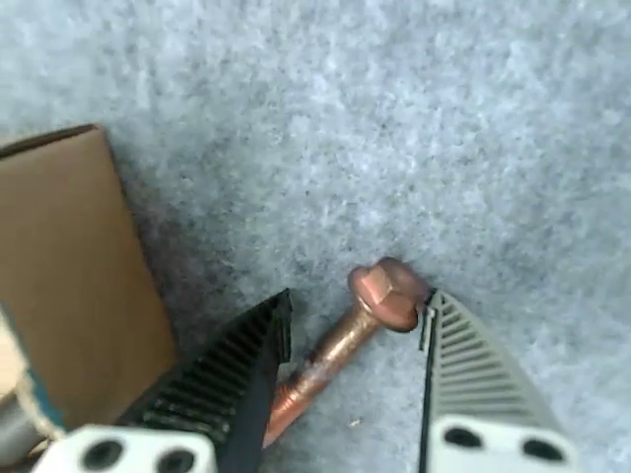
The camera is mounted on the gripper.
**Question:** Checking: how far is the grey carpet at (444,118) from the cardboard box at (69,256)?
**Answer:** 8.4 centimetres

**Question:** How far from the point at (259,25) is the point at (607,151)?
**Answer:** 8.3 centimetres

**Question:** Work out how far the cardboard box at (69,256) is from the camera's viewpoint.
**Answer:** 8.8 centimetres

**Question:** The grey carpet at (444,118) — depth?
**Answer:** 10.1 centimetres

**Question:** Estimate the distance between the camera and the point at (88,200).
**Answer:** 9.8 centimetres

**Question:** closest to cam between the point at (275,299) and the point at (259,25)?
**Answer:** the point at (259,25)

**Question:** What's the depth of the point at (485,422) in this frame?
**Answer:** 7.5 centimetres

